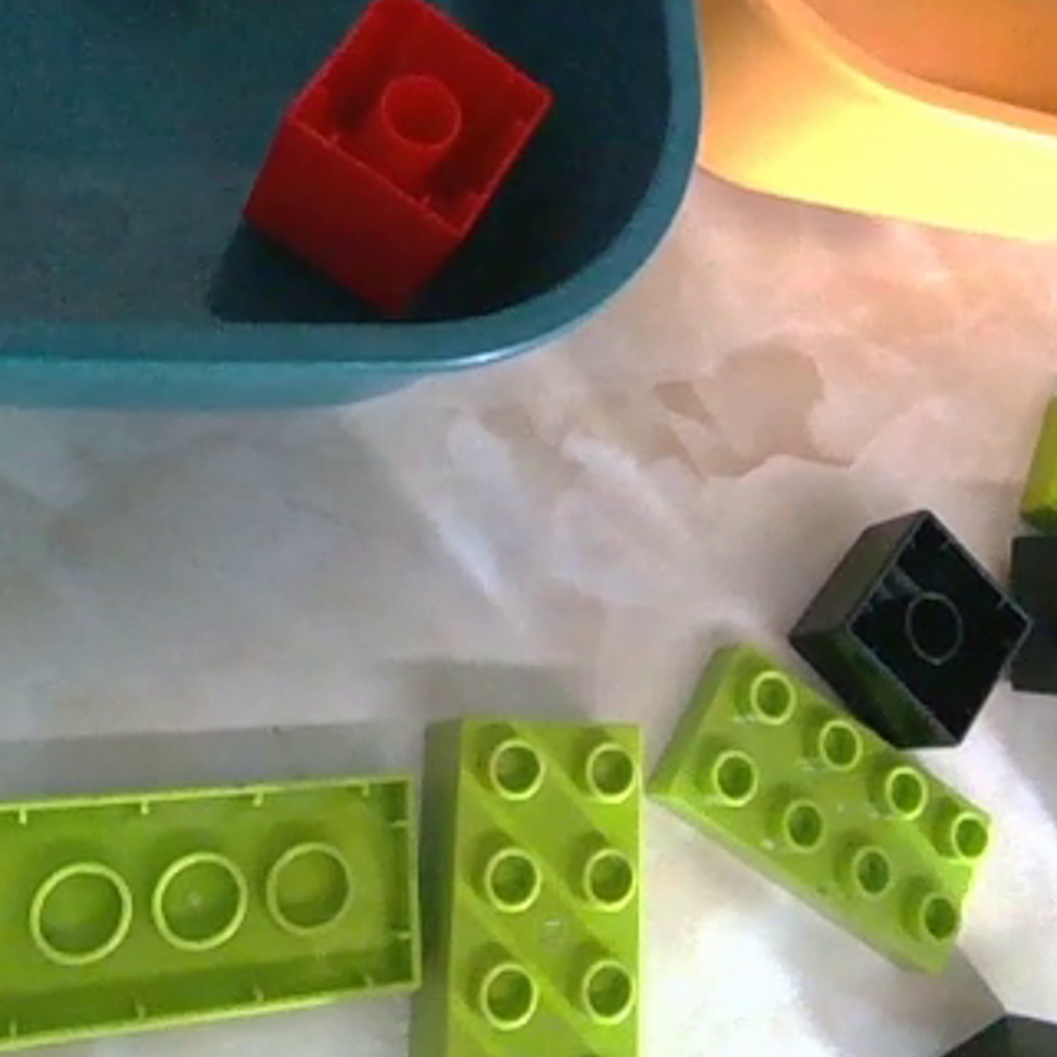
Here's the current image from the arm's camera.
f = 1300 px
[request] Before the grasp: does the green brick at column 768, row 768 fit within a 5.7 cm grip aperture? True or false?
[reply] True.
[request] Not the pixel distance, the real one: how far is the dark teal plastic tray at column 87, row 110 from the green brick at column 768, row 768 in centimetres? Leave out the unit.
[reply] 16.5
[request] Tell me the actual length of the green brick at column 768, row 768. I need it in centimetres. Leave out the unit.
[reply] 6.2
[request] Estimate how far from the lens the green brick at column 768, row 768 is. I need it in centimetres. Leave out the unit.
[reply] 23.1
